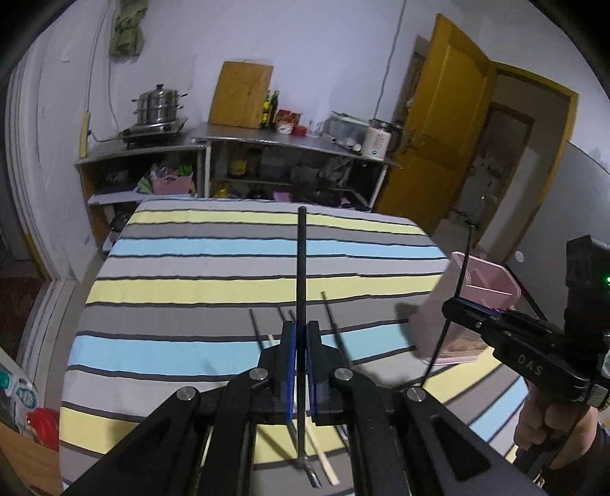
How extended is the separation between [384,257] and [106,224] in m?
1.490

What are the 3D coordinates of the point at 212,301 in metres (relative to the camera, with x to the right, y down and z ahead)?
(-0.123, 0.047, 0.302)

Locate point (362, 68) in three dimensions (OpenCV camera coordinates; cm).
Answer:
(41.9, -136.8, 115.0)

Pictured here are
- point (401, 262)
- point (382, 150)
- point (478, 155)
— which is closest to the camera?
point (401, 262)

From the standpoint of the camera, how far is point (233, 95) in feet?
3.566

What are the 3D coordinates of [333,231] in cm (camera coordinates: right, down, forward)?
(7.0, -7.8, 51.1)

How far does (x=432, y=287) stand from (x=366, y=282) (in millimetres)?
167

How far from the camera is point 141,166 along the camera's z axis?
3.138 ft

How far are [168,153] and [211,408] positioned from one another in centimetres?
124.4

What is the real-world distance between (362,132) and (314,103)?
38.8cm

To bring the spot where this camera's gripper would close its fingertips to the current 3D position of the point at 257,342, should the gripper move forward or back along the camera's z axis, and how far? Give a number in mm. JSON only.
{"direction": "forward", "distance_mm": 143}

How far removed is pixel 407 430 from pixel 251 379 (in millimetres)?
57

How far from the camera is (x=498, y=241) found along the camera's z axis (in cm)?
214.7

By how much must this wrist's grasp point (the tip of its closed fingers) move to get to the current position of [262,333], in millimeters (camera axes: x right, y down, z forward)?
(-50, 49, 154)

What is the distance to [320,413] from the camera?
0.218 feet

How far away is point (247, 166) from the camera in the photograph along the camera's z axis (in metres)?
1.367

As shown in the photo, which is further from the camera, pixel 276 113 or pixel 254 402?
pixel 276 113

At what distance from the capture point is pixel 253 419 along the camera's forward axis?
0.213ft

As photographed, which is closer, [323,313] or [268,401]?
[268,401]

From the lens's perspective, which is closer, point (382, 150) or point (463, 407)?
point (463, 407)

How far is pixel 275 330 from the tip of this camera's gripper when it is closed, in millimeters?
172

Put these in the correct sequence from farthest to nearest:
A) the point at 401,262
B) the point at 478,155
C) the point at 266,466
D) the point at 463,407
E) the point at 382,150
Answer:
the point at 478,155 → the point at 382,150 → the point at 401,262 → the point at 463,407 → the point at 266,466

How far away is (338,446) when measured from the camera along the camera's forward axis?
7.59 inches

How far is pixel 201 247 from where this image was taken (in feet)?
1.237

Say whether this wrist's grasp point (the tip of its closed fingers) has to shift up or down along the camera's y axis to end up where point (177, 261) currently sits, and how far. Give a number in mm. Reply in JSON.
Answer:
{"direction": "up", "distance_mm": 42}

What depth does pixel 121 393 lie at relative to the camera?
6.74 inches

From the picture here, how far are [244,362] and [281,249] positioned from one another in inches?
8.68
